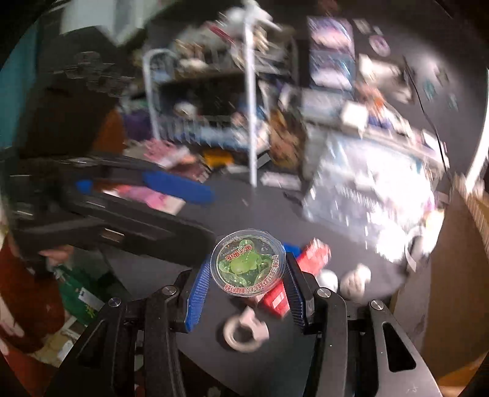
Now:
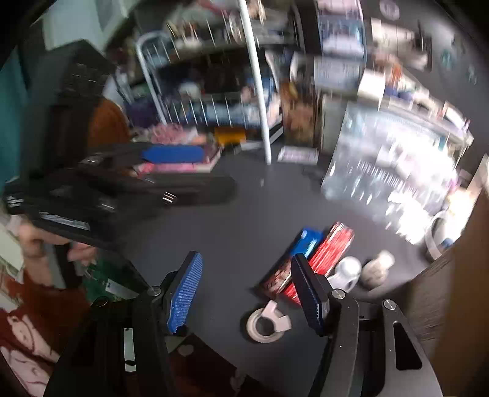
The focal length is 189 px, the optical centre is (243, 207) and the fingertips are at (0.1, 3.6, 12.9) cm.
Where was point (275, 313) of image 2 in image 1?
[253, 321]
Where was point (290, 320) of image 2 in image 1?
[268, 330]
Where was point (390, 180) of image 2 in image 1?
[369, 203]
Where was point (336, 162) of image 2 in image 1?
[317, 186]
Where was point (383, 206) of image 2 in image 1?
[361, 227]
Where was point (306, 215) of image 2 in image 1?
[286, 233]
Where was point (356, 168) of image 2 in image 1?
[337, 192]
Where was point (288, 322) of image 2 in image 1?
[266, 331]
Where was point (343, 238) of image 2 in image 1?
[321, 253]
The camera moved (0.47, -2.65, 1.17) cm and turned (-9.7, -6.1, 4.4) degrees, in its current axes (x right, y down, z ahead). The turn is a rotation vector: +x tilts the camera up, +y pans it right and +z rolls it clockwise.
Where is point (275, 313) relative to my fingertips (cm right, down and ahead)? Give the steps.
Same point in image 1: (253, 321)
Lens distortion: noticeable, but triangulation still works here
With the camera's turn undone = (253, 321) rotated by (9.7, 6.1, -4.4) degrees = (279, 280)
Shift in y = 280 - 313 = -33 px
Pixels from centre = 280 - 207 = 73 px
Depth = (focal length * move down - pixels from centre * move ahead) / shift = (189 * (-2.65) - 73 * 1.17) / (-33) = (-500.85 - 85.41) / (-33) = -586.26 / (-33) = 17.8 cm
Right of the camera: about 3.4 cm
Down from the camera: about 11.4 cm
Offset = (right, down, depth) - fingertips = (3.4, 11.4, 17.8) - (0.1, 3.6, 12.9) = (3.3, 7.8, 4.9) cm
Is that point where the fingertips would close? no
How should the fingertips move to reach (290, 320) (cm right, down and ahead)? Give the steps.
Same point in image 1: (268, 330)
Lens distortion: noticeable, but triangulation still works here
With the camera's turn undone = (268, 330) rotated by (9.7, 6.1, -4.4) degrees = (293, 288)
Shift in y = 288 - 320 = -32 px
Pixels from centre = 288 - 207 = 81 px
Depth = (focal length * move down - pixels from centre * move ahead) / shift = (189 * (-2.65) - 81 * 1.17) / (-32) = (-500.85 - 94.77) / (-32) = -595.62 / (-32) = 18.6 cm
Right of the camera: about 5.4 cm
Down from the camera: about 13.1 cm
Offset = (right, down, depth) - fingertips = (5.4, 13.1, 18.6) - (0.1, 3.6, 12.9) = (5.3, 9.5, 5.7) cm
Is that point where the fingertips would close? no
